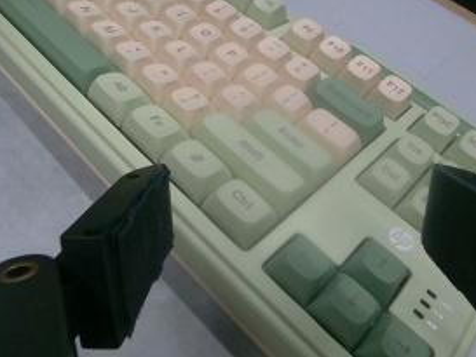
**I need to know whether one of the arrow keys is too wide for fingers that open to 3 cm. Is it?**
No.

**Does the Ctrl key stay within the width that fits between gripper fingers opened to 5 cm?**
Yes.

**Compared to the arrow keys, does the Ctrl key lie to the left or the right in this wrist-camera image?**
Left.

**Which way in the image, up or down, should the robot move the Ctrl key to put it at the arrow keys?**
Down.

